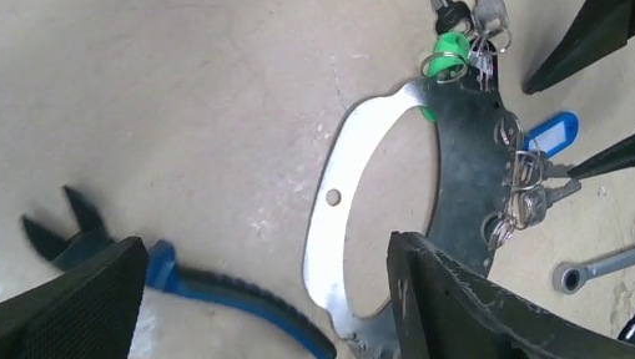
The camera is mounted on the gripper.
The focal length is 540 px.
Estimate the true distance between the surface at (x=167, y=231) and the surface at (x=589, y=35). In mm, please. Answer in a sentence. Going straight from the surface at (x=167, y=231) to the surface at (x=589, y=35) covers 222 millimeters.
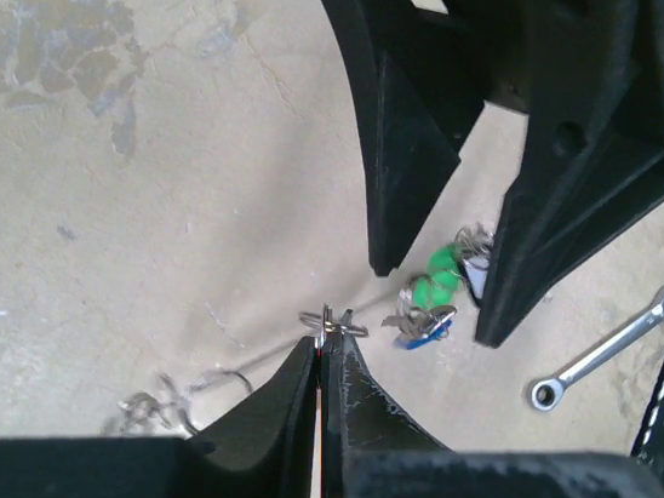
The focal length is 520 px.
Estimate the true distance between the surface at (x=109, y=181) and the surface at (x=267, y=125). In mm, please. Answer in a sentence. Going straight from the surface at (x=109, y=181) to the surface at (x=267, y=125) covers 95 millimeters.
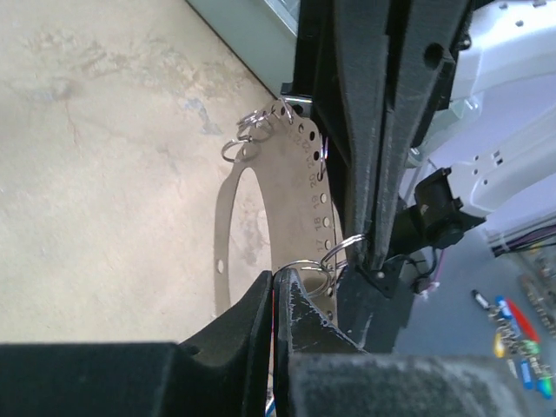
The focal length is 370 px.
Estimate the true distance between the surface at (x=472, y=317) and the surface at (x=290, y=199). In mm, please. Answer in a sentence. Going straight from the surface at (x=472, y=317) to the surface at (x=290, y=199) covers 578 millimeters.
